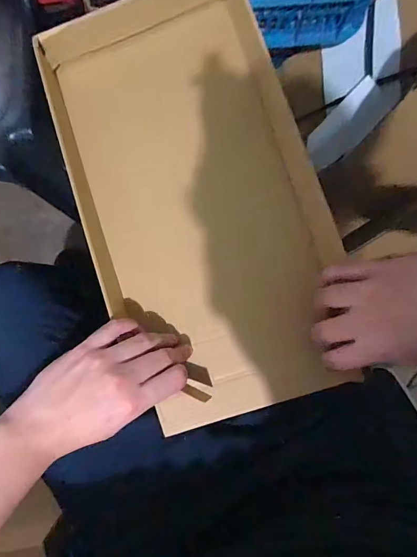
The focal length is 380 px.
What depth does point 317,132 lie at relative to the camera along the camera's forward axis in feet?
2.801

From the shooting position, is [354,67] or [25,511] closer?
[25,511]

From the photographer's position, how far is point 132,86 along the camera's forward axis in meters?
0.432

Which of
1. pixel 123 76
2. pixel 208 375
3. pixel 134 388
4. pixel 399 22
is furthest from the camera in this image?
pixel 399 22

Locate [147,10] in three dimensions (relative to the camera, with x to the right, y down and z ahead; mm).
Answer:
(-68, -262, 418)

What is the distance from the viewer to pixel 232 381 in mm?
392

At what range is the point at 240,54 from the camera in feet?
1.446

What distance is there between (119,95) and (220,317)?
0.261 metres

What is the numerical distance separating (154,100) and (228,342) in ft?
0.891

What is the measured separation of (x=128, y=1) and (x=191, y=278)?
0.279 meters

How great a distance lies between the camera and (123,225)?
442 mm

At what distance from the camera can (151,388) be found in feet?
1.024

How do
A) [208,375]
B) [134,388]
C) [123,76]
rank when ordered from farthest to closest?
1. [123,76]
2. [208,375]
3. [134,388]

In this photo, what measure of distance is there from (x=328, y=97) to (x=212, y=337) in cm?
65.6

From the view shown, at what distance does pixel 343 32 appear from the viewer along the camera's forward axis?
0.766 meters

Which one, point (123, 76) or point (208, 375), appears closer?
point (208, 375)

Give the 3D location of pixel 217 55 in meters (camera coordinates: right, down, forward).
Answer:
(0.003, -0.227, 0.440)

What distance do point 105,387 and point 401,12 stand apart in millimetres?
789

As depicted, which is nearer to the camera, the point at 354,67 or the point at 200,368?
the point at 200,368

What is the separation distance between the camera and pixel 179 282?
421mm

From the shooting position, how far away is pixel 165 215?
1.414ft

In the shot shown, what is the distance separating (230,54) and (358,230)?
0.524m

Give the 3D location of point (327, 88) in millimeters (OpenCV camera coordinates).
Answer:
(223, -363, 858)
